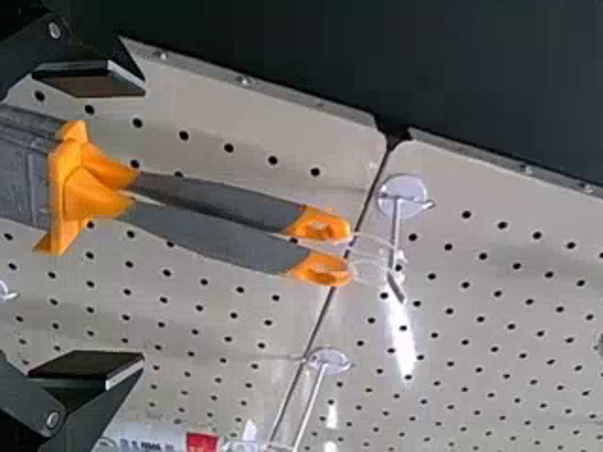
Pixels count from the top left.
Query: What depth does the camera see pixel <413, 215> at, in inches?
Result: 11.3 in
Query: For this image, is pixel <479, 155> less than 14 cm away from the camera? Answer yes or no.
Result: no
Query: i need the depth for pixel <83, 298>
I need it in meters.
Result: 0.347 m
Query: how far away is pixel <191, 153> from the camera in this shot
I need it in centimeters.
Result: 27.3 cm
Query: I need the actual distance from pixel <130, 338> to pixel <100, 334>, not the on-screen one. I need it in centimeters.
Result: 2.6 cm
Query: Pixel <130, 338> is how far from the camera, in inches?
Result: 14.5 in
